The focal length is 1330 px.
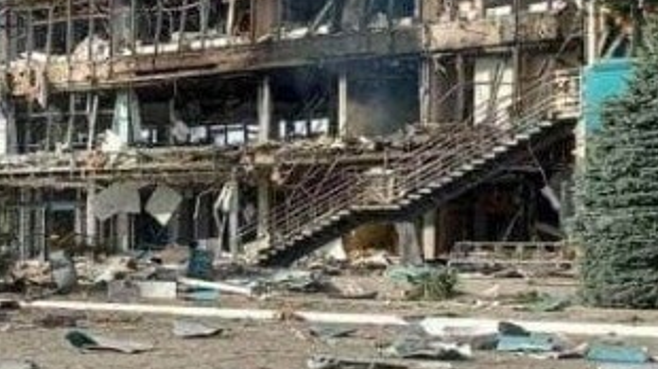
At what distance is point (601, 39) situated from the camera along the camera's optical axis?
3688cm

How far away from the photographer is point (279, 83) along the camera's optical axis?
48.1 metres

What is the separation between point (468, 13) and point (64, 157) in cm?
1575

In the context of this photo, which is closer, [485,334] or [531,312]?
[485,334]

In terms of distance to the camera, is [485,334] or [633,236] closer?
[485,334]

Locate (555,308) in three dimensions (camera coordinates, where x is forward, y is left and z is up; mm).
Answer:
(27930, -4671, -2580)

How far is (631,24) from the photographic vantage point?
35191 millimetres

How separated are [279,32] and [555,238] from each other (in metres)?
12.9

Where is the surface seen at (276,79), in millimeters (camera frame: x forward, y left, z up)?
(47899, 1879, 3780)

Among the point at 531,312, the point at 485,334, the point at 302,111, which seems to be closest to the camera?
the point at 485,334

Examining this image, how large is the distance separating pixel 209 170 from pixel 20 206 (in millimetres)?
11426

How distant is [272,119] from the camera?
157ft

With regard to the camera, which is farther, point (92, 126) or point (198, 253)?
point (92, 126)

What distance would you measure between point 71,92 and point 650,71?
29.1m

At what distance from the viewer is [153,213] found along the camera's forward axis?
47.9 metres

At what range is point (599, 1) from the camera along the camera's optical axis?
35.9 metres

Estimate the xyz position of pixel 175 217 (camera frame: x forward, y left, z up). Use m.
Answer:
(49.00, 5.71, -1.22)

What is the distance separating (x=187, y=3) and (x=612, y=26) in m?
19.5

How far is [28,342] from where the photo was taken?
20.4 m

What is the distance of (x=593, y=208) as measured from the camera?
29.8 metres

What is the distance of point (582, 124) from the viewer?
36043 mm

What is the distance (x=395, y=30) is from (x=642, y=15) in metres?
11.3

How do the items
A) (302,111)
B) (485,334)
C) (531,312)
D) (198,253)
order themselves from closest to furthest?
(485,334) → (531,312) → (198,253) → (302,111)
